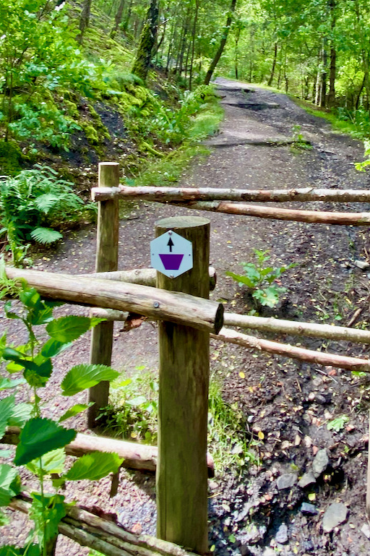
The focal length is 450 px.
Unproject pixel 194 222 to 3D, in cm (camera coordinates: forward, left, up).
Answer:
(139, -3, 17)

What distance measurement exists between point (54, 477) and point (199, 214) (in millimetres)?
4738

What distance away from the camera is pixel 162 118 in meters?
8.89

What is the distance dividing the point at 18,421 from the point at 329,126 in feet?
40.2

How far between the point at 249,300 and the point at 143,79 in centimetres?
740

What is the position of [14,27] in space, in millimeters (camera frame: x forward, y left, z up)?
(4747, 1831, 2690)

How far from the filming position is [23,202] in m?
4.79

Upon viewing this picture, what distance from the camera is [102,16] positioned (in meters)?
18.9

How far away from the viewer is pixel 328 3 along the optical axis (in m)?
11.2

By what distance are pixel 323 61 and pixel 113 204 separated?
59.8ft

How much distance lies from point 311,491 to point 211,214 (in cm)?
396

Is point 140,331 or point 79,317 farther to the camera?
point 140,331

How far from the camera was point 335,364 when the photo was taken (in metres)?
2.43

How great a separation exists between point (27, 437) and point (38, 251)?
3925 millimetres

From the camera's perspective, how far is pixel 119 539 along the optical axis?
1.46 metres

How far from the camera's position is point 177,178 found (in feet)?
23.4

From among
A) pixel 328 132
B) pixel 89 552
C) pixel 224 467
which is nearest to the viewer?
pixel 89 552

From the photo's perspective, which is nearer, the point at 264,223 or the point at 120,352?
the point at 120,352

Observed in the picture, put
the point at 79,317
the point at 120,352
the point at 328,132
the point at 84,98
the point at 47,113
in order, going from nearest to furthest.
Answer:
the point at 79,317 < the point at 120,352 < the point at 47,113 < the point at 84,98 < the point at 328,132

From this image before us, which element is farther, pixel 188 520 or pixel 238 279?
pixel 238 279

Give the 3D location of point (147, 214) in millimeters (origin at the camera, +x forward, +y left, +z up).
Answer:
(6105, 507, 867)

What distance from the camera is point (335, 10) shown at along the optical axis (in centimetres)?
1109

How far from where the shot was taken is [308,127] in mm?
11404
